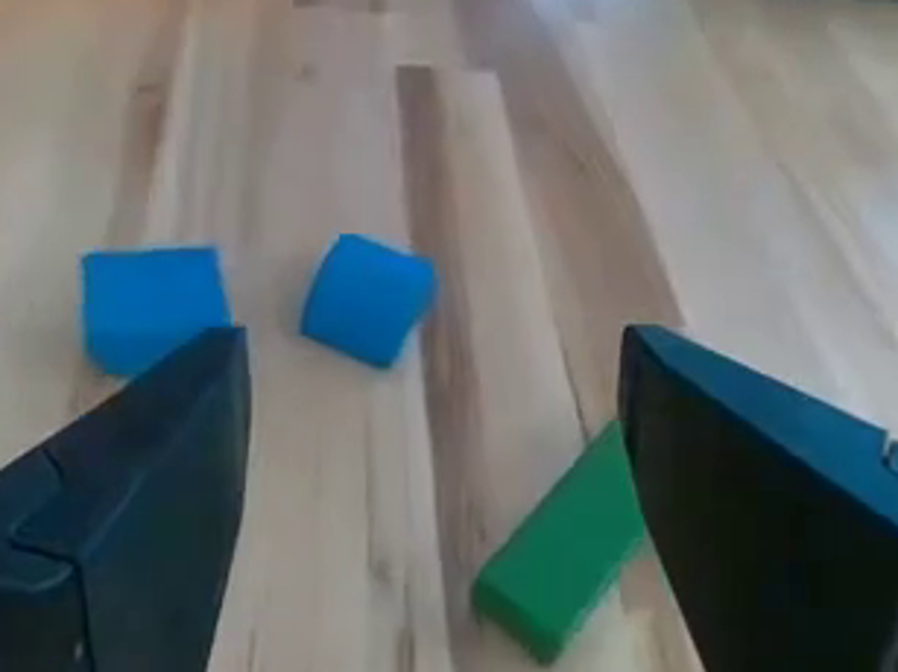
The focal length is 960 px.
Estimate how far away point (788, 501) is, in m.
0.072
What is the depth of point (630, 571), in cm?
24.0
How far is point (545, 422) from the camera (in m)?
0.271
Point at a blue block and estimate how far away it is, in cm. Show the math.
Location: (375, 284)
Edges: (316, 275), (417, 320)
Span in the image = sqrt((417 - 316)**2 + (320 - 275)**2) = 111 px
Real span ~ 3.2 cm
Distance from the camera = focal length * real span / span in the image = 960 * 3.2 / 111 = 27.7 cm
